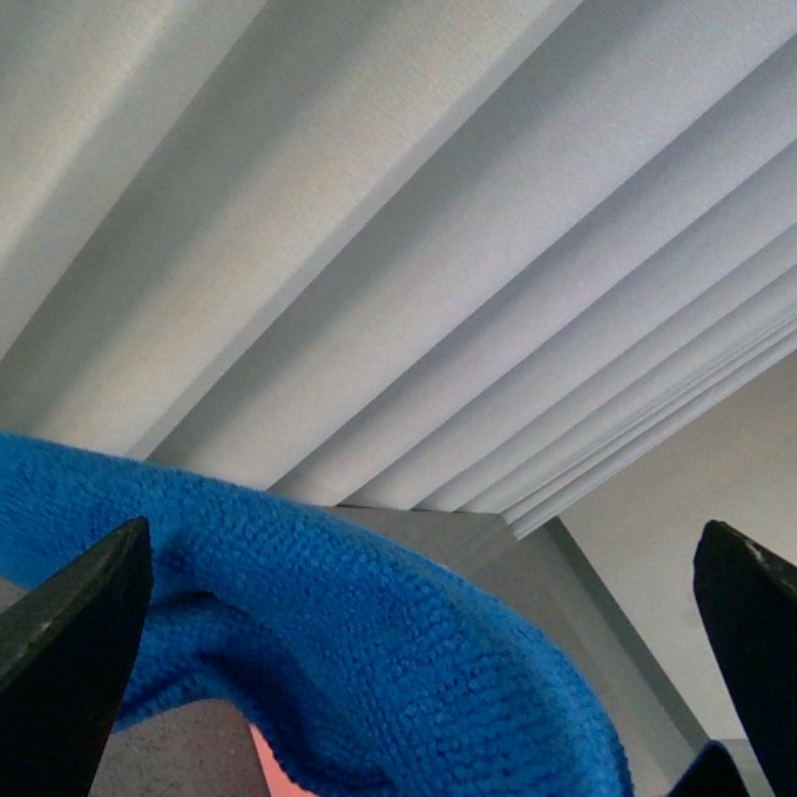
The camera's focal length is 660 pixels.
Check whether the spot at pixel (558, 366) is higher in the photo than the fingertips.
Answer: Yes.
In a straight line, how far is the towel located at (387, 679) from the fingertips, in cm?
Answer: Around 2.0cm, I'd say.
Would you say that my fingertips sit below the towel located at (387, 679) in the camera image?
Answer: No.
